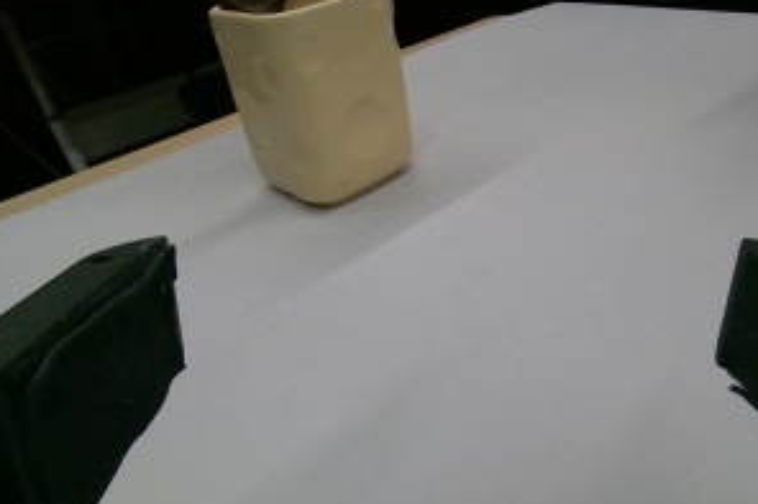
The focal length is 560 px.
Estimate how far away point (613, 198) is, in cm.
30.1
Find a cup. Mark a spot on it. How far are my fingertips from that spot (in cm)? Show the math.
Where the fingertips would meet: pixel (459, 266), depth ≈ 11.2 cm
Cup: pixel (318, 90), depth ≈ 28.6 cm
Forward = object depth − fingertip depth = 28.6 − 11.2 = 17.4 cm
Right of the fingertips ≈ -5.7 cm
Down from the fingertips ≈ -8.7 cm
Distance = √(forward² + right² + down²) = √(17.4² + (-5.7)² + (-8.7)²) = 20.3 cm
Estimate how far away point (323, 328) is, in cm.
24.3
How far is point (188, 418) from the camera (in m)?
0.211
